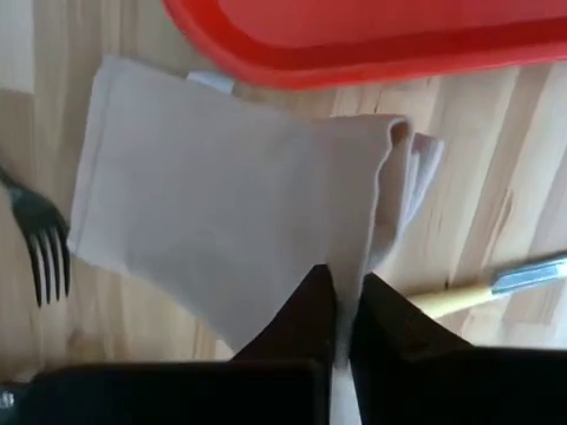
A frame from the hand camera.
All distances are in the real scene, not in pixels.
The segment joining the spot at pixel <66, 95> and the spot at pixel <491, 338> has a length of 0.32 m.
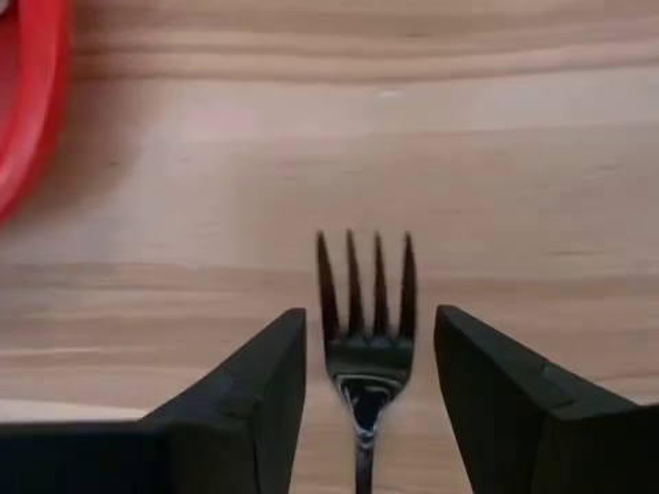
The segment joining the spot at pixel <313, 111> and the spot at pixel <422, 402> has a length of 0.09 m.
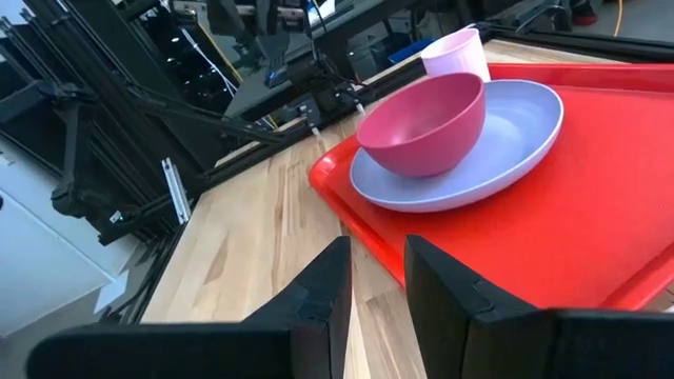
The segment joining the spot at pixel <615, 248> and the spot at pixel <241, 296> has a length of 0.37 m.
